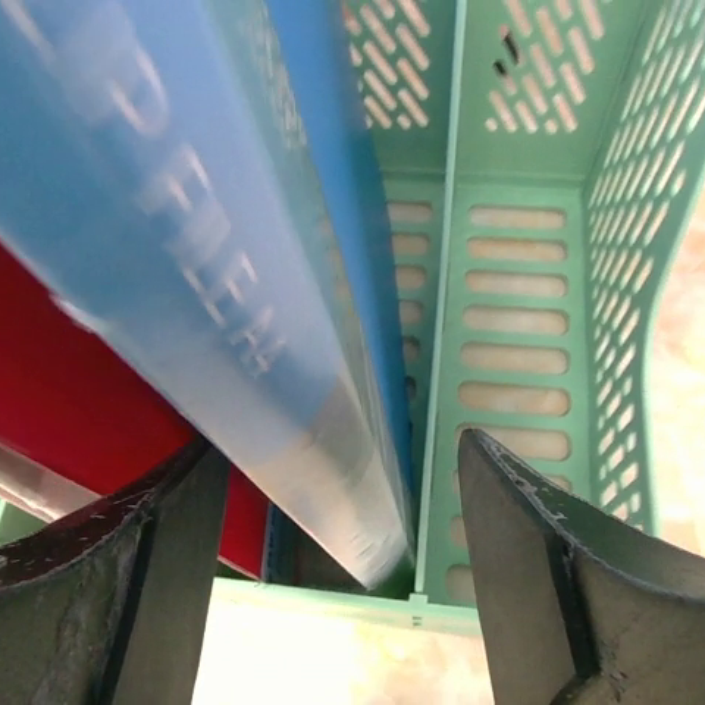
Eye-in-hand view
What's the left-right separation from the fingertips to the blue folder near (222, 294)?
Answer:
Left 0.014 meters.
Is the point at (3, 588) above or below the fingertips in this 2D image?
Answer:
Below.
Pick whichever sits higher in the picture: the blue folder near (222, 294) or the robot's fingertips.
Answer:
The blue folder near (222, 294).
